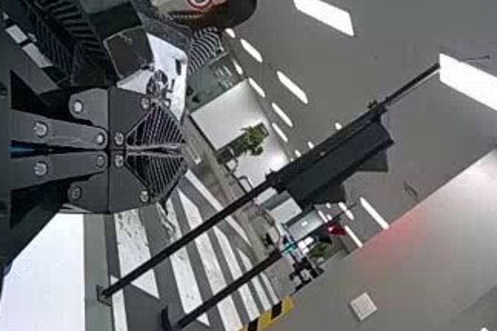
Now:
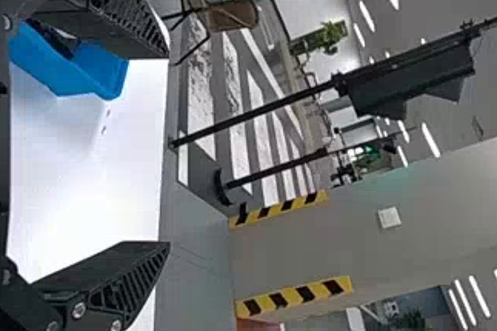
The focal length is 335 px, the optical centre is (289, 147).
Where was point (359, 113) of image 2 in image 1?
[301, 205]
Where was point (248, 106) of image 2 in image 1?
[186, 227]
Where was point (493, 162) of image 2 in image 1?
[438, 219]
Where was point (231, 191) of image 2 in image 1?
[184, 330]
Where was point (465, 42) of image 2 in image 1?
[376, 119]
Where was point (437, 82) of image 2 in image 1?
[365, 158]
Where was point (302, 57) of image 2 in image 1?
[231, 164]
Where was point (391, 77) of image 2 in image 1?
[322, 164]
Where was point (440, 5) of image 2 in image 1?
[343, 93]
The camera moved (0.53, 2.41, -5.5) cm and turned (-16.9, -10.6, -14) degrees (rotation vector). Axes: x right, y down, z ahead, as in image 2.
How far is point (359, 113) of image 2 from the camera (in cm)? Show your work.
Same point in image 1: (301, 205)
Lens distortion: small
Without the rotation = (301, 205) rotated by (16.9, 10.6, 14) degrees = (361, 115)
Shift in x = 361 - 359 = 2 px, too small to triangulate
Depth ≈ 201.0 cm
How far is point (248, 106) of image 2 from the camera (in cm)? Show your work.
Same point in image 1: (186, 227)
Lens distortion: small
Without the rotation = (186, 227) rotated by (16.9, 10.6, 14) degrees = (248, 108)
Shift in y = 108 - 106 = 2 px, too small to triangulate
Depth ≈ 425.0 cm
